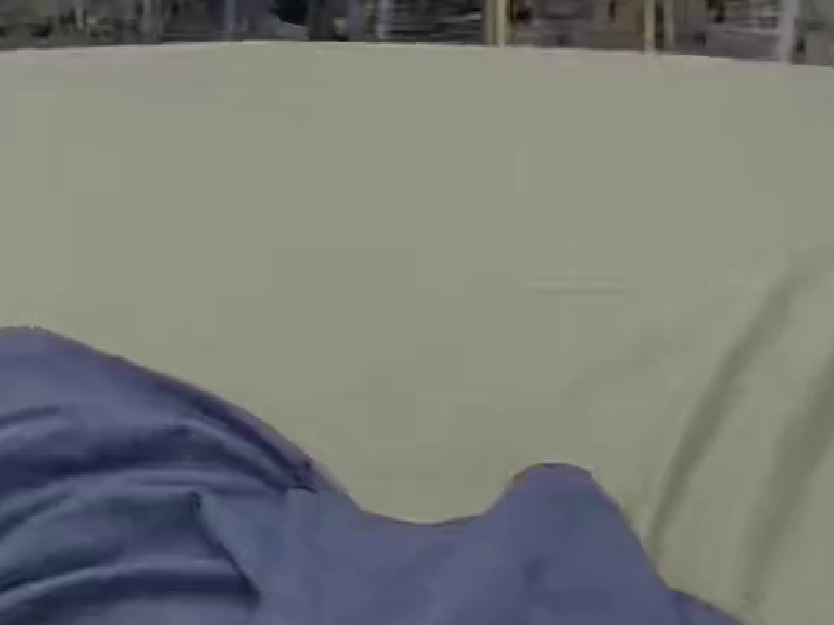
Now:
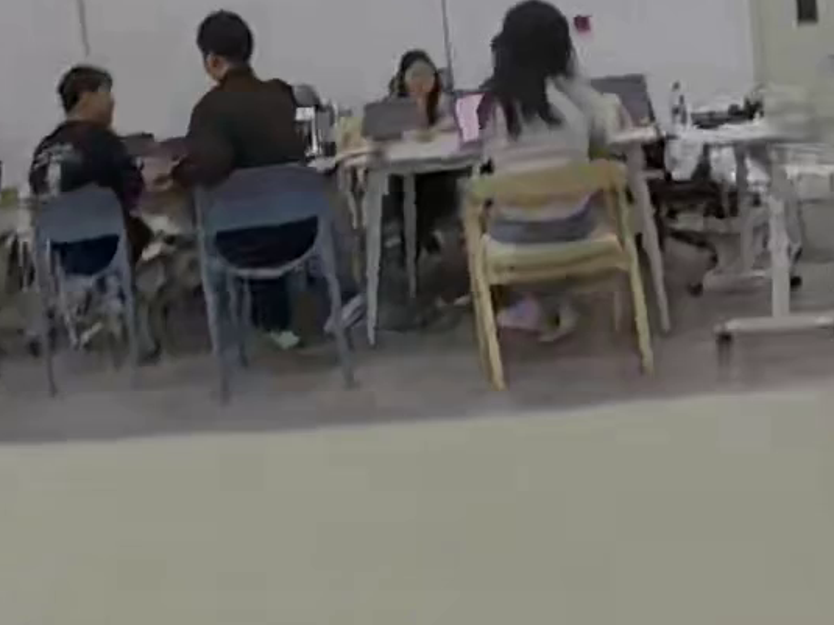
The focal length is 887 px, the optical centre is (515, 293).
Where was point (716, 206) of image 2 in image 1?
out of view
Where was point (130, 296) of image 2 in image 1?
out of view
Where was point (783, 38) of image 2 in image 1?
out of view
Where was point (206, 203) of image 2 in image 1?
out of view
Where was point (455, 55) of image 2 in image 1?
out of view
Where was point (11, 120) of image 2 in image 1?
out of view
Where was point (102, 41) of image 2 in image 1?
out of view
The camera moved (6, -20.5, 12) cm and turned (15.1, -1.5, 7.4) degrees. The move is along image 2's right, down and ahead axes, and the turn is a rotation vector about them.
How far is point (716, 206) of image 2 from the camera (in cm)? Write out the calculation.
Match in image 1: out of view, so can't triangulate
Estimated depth ≈ 496.6 cm
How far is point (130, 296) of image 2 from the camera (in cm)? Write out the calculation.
Match in image 1: out of view, so can't triangulate
Estimated depth ≈ 338.0 cm
